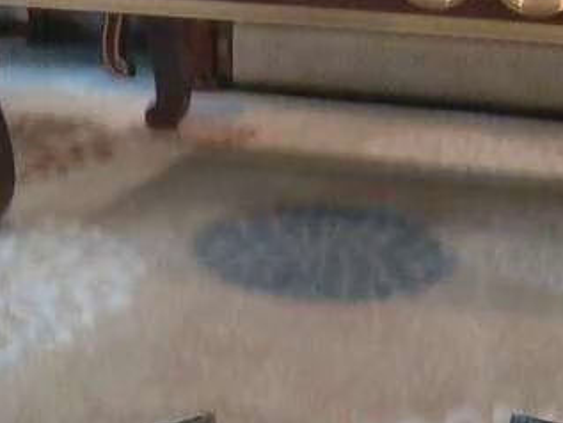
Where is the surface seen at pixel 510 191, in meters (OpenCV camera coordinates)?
(0.429, -0.038, 1.285)

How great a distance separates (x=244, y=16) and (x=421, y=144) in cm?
86.9

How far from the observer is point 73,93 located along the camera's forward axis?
6.623ft

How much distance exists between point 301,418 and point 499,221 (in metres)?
0.639

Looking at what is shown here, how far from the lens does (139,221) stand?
1.063 meters

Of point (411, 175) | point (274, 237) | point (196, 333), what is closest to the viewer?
point (196, 333)

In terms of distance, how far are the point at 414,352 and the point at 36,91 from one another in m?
1.617

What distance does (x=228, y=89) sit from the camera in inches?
83.65

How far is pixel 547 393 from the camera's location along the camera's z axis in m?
0.645

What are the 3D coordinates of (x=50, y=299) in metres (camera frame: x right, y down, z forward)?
(-0.264, 0.102, 0.812)

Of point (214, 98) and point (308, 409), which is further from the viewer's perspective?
point (214, 98)

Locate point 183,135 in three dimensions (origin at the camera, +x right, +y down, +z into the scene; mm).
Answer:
(-216, -166, 1591)

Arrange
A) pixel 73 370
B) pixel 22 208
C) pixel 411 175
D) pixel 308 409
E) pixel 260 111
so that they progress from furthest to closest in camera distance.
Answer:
pixel 260 111 > pixel 411 175 > pixel 22 208 > pixel 73 370 > pixel 308 409

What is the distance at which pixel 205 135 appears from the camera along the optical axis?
5.254 feet

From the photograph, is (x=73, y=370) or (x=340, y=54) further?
(x=340, y=54)

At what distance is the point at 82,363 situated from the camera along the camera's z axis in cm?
68.1

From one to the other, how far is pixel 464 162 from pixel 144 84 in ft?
3.657

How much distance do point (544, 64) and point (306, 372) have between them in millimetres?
1495

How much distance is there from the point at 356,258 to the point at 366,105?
1.162m

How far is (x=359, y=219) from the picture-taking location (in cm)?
110.5

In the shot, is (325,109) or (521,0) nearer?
(521,0)

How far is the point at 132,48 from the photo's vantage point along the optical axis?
7.722 feet

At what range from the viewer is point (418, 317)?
789 mm
